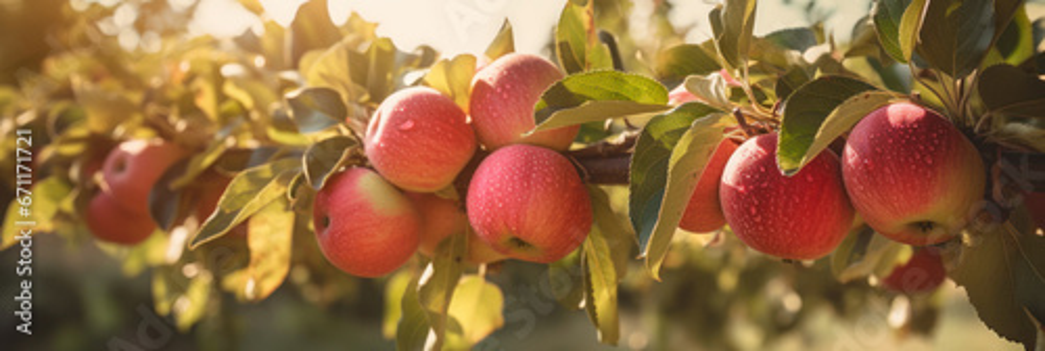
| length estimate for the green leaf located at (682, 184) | 9 centimeters |
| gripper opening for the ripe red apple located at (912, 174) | 8 centimeters |
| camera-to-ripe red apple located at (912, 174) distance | 49 centimeters |
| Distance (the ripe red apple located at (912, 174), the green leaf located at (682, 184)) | 12 centimeters |
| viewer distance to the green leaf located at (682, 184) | 51 centimeters |
